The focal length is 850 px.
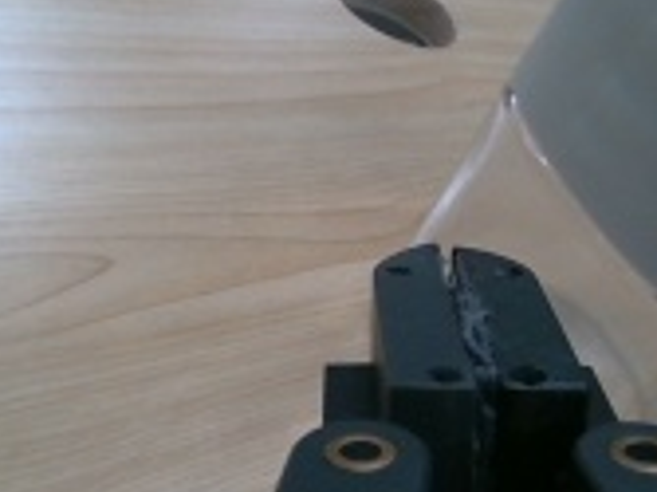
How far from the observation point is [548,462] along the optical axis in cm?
8.2

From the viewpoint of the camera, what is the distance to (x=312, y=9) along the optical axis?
287mm

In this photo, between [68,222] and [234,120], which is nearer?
[68,222]

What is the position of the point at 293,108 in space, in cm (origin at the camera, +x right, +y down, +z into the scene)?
(-1.0, -3.8, 24.3)

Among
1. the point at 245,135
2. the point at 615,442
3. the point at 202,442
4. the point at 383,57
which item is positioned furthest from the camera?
the point at 383,57

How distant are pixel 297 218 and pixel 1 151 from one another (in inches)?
2.68

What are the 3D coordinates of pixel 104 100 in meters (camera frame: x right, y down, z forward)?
(-0.055, -0.036, 0.215)

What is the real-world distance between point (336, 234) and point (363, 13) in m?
0.12

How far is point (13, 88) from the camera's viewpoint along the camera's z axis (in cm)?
20.6

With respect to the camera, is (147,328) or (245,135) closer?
(147,328)

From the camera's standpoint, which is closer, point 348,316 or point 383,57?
point 348,316

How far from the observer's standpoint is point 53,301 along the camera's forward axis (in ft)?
0.55

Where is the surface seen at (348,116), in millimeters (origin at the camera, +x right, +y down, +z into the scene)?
(6, -37, 250)

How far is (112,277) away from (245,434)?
0.144ft

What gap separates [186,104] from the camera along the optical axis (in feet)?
0.74

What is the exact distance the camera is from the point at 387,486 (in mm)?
69

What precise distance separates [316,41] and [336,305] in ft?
0.37

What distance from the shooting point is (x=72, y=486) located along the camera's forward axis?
0.14m

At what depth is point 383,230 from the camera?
0.22 metres

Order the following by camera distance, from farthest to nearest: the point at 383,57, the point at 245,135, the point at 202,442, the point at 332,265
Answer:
the point at 383,57
the point at 245,135
the point at 332,265
the point at 202,442

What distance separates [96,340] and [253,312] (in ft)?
0.11

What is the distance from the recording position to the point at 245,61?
0.25 metres

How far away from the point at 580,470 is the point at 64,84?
176 millimetres
